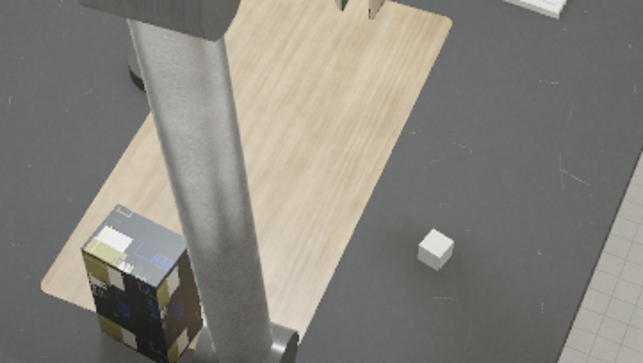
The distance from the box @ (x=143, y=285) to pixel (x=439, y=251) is 0.36m.
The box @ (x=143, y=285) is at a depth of 1.26m.
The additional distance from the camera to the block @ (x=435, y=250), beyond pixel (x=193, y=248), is 0.40m.
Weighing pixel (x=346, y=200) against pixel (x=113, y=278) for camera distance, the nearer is pixel (x=113, y=278).
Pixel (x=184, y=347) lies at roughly 1.39m from the camera.
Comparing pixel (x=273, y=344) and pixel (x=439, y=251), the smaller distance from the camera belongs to pixel (x=273, y=344).
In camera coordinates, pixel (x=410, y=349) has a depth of 1.40m.
